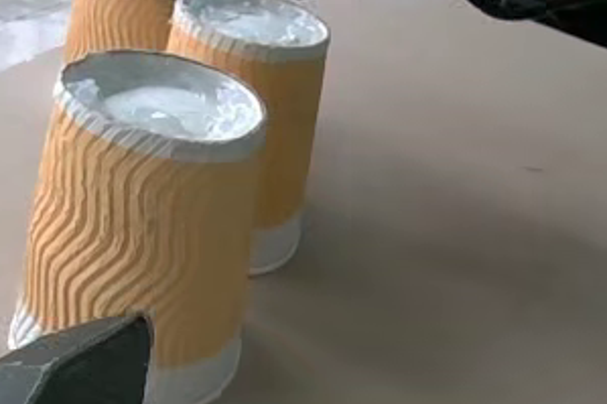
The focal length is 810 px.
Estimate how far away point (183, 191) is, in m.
0.204
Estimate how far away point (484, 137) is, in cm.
45.9
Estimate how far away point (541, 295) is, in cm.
34.0
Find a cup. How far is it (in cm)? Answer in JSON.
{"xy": [151, 163], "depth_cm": 19.7}
